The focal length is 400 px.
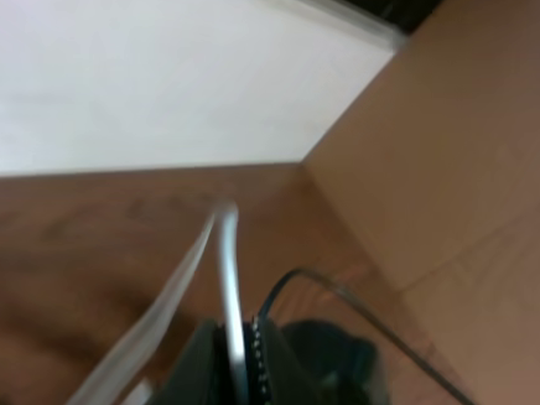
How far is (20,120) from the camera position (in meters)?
0.484

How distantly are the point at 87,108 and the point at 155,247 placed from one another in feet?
0.760

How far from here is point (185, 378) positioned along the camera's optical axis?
65 mm

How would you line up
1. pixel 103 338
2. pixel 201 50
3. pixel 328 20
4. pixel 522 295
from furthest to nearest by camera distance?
pixel 522 295
pixel 328 20
pixel 201 50
pixel 103 338

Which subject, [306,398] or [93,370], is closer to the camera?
[306,398]

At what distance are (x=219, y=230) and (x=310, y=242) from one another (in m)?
0.239

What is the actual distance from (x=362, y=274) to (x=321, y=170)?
293mm

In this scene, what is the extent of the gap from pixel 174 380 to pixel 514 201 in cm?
87.2

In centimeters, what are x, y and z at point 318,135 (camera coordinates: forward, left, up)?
(103.7, -12.2, 17.0)

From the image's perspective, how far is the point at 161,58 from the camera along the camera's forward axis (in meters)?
0.541

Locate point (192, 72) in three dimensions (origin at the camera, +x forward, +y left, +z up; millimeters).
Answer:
(595, 117, 196)

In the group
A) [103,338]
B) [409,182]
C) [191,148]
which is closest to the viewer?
[103,338]

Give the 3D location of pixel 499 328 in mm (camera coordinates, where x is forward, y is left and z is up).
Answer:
(840, -456, -252)

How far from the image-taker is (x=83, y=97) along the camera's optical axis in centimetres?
51.2

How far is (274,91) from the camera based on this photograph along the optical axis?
761 mm

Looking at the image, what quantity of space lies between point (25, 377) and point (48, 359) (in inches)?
1.14

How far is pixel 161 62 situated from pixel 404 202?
0.628 m

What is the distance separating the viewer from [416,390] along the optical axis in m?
0.783

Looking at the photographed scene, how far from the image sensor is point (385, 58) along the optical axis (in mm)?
906

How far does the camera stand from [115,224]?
60.6cm

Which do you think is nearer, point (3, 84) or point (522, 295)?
point (3, 84)

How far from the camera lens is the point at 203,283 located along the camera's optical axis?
63.8 cm

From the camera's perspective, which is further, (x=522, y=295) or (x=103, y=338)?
(x=522, y=295)
